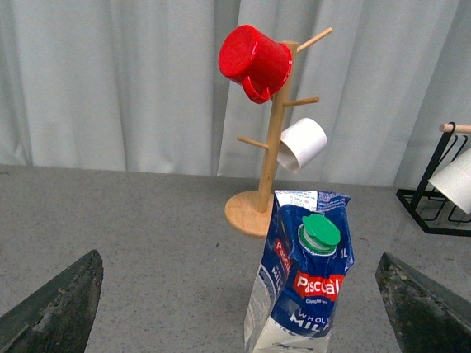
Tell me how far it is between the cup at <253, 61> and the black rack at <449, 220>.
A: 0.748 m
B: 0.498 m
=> B
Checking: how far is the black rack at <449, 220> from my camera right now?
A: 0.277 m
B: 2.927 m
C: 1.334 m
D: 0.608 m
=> D
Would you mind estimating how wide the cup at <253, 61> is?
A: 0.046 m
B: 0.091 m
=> B
